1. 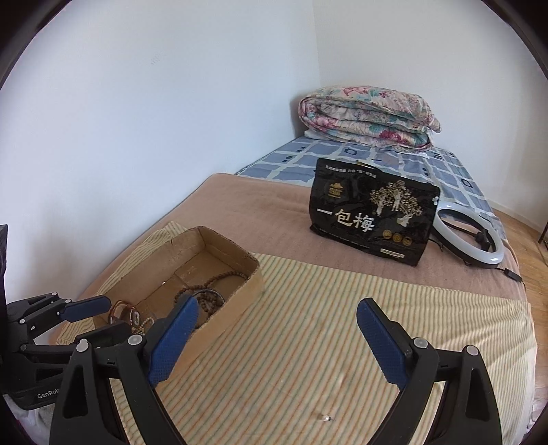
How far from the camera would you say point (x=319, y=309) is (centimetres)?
29.2
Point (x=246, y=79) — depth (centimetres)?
63.7
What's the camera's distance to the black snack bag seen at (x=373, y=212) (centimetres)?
34.4
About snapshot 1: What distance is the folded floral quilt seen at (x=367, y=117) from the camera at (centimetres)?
85.2
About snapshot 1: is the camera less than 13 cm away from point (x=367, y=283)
Nope
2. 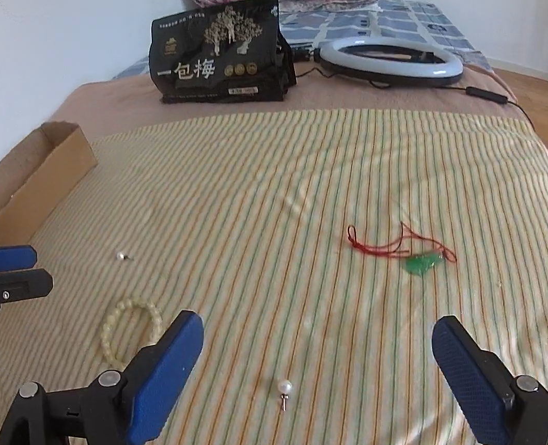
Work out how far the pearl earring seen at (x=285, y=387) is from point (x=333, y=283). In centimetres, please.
8.1
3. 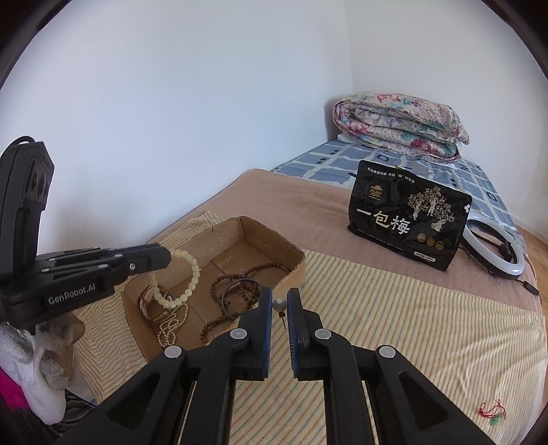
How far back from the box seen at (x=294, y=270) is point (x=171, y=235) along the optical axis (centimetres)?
18.4
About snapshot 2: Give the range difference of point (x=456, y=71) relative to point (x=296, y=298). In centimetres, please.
18.2
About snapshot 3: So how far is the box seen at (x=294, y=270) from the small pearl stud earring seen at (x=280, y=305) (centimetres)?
16.3
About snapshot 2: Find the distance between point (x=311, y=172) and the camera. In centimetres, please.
30.1
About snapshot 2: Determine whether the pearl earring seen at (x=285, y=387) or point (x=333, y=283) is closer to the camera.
pearl earring seen at (x=285, y=387)
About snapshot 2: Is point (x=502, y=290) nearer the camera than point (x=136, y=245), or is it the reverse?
point (x=502, y=290)
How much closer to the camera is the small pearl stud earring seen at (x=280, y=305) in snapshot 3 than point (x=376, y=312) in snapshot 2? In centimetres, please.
8.4
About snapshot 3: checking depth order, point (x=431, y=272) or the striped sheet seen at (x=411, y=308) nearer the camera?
striped sheet seen at (x=411, y=308)
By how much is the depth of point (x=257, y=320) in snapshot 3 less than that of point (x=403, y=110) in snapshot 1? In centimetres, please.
62.4
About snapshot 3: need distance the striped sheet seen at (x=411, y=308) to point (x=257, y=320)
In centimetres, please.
29.1
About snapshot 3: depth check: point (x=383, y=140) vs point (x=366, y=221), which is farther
point (x=383, y=140)
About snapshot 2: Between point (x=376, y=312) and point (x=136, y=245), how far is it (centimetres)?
21.6
